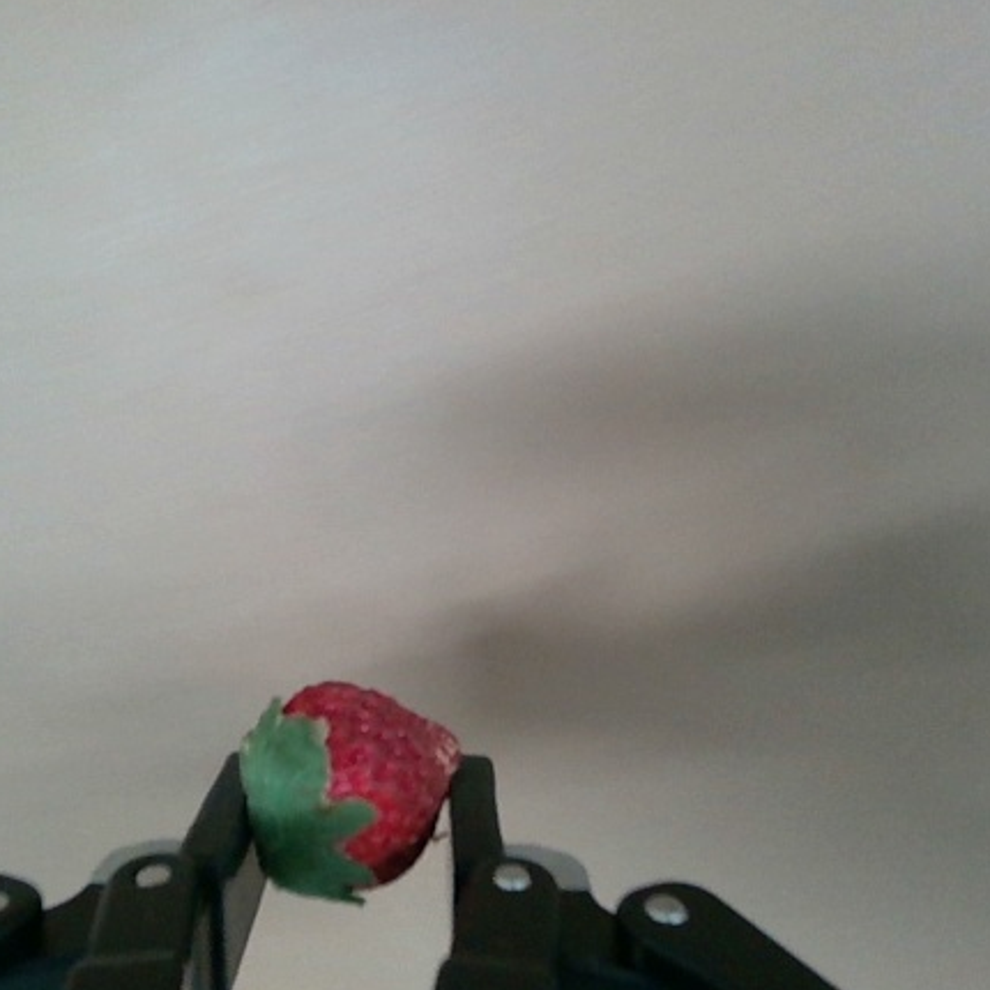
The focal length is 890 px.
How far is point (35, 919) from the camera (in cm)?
11.0
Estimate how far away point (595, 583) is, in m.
0.209
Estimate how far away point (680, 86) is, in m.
0.185
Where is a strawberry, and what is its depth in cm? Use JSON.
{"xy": [346, 772], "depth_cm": 13.4}
